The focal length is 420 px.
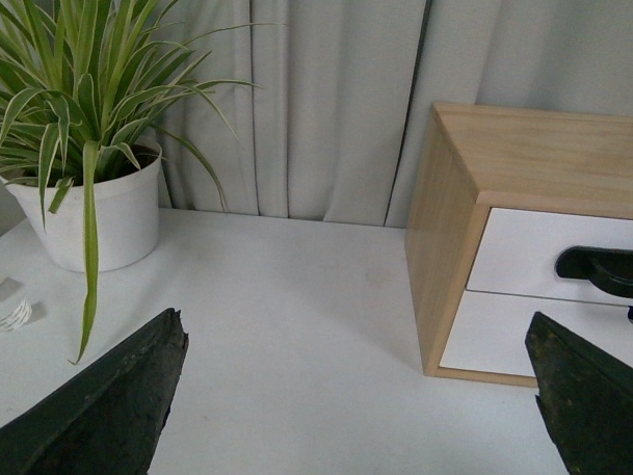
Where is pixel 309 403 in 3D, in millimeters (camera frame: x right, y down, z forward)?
(-7, 158, 391)

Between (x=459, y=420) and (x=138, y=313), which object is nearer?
(x=459, y=420)

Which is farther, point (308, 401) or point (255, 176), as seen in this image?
point (255, 176)

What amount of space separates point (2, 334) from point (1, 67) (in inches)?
10.71

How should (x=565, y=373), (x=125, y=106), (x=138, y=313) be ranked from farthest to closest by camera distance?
(x=138, y=313) > (x=125, y=106) > (x=565, y=373)

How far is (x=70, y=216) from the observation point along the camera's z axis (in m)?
0.47

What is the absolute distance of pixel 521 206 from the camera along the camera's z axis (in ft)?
1.01

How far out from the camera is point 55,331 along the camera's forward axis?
44.4 cm

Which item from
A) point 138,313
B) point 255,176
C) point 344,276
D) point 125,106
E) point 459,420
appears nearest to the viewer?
point 459,420

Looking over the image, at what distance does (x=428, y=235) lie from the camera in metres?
0.47

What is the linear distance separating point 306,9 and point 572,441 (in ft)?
1.74

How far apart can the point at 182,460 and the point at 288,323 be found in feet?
0.61

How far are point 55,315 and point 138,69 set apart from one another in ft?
0.97

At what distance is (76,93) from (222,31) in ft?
0.65

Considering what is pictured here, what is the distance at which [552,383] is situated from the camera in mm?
88

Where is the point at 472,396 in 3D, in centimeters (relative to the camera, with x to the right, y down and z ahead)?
(15.3, 15.6, 40.3)

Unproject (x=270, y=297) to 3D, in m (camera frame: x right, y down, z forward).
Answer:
(-0.057, 0.075, 0.517)

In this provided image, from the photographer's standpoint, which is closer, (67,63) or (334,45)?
(67,63)

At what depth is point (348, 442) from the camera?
0.36m

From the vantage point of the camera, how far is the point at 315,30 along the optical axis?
51.8 centimetres

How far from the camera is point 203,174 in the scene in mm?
648

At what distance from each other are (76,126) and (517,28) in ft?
1.67

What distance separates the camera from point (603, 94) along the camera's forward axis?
1.694 ft
